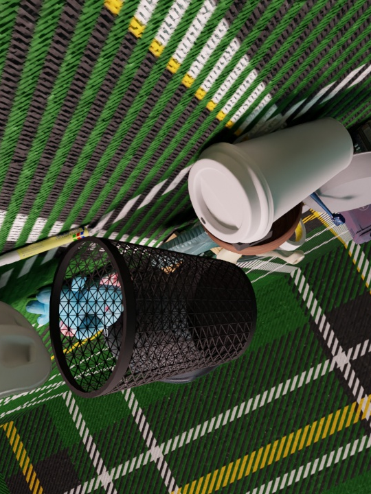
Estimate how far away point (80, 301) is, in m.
1.046
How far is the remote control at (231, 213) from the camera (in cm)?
87.2
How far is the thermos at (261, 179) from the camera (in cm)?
83.7
